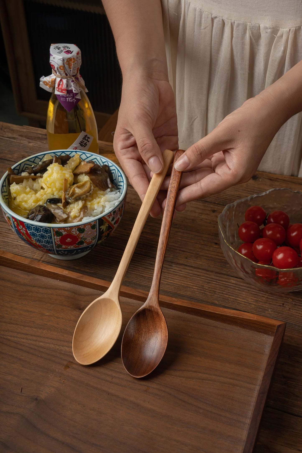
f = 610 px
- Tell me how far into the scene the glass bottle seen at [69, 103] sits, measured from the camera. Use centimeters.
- Approx. 76.4 centimeters.
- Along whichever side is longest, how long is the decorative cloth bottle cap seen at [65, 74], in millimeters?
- Approx. 83 millimeters.
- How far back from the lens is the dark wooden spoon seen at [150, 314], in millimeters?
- Approx. 612 millimeters.
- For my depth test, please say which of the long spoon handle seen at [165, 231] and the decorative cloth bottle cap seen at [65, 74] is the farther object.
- The decorative cloth bottle cap.
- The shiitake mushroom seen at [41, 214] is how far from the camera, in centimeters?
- Approx. 64.5 centimeters.
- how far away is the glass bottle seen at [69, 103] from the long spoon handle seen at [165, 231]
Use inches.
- Approx. 9.2 inches.
